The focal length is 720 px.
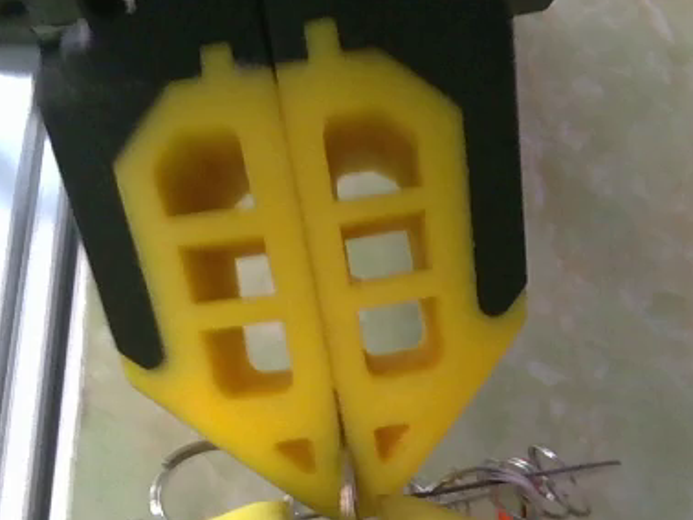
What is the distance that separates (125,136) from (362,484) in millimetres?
53

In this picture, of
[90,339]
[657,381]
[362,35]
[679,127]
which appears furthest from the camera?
[679,127]

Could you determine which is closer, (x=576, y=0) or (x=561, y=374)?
(x=561, y=374)

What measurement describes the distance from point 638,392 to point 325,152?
25.1cm

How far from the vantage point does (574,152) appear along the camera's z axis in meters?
0.329

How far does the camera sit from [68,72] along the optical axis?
76mm

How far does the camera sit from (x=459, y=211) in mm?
82

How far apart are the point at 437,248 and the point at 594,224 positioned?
0.829ft

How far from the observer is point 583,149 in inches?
12.99

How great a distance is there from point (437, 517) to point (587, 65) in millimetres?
310

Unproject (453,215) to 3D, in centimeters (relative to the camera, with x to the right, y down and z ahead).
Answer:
(1.2, -0.5, 8.2)

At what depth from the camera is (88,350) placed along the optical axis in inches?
10.64

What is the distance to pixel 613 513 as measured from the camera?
272 millimetres

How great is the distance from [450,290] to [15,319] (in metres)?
0.236

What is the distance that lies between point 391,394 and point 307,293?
0.67 inches

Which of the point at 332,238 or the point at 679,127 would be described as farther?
the point at 679,127

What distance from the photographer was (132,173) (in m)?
0.078

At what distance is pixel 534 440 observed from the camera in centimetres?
27.9

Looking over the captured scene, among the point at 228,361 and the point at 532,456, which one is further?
the point at 532,456

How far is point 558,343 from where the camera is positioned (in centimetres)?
29.4

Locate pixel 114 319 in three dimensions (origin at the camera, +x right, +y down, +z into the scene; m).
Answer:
(-0.028, 0.007, 0.084)

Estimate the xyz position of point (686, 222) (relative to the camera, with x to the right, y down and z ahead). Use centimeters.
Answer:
(15.1, -1.7, 32.2)

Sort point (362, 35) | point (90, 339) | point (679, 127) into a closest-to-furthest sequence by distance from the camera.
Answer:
point (362, 35), point (90, 339), point (679, 127)
